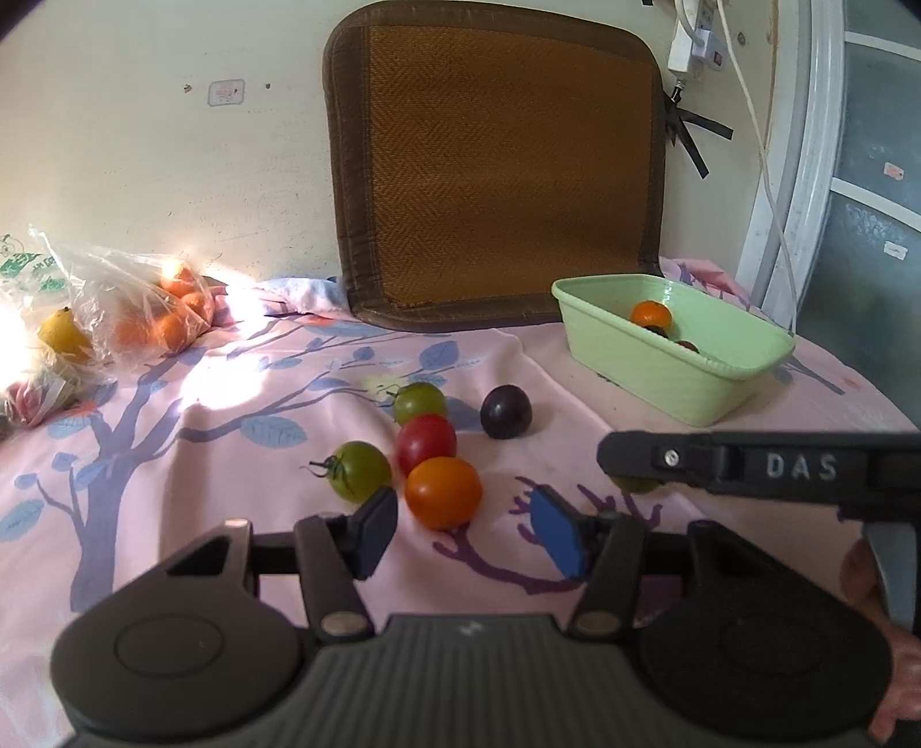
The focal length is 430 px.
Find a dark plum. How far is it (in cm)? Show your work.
Location: (505, 412)
Edges: (503, 385), (509, 439)
Size in pixels = √((509 - 503)² + (439 - 385)²) = 54 px
Real size ≈ 2.8 cm
Depth = focal length × real size / size in pixels = 430 × 2.8 / 54 = 22.3 cm
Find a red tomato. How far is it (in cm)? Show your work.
Location: (426, 443)
Edges: (394, 453), (454, 428)
Size in pixels = √((454 - 394)² + (453 - 428)²) = 65 px
Real size ≈ 2.9 cm
Depth = focal length × real size / size in pixels = 430 × 2.9 / 65 = 19.2 cm
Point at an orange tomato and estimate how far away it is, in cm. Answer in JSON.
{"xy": [444, 492], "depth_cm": 16.1}
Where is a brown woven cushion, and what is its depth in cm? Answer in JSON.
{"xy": [495, 173], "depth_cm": 36.8}
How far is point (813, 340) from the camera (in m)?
0.504
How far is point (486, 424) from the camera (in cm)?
22.1
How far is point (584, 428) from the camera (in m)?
0.236
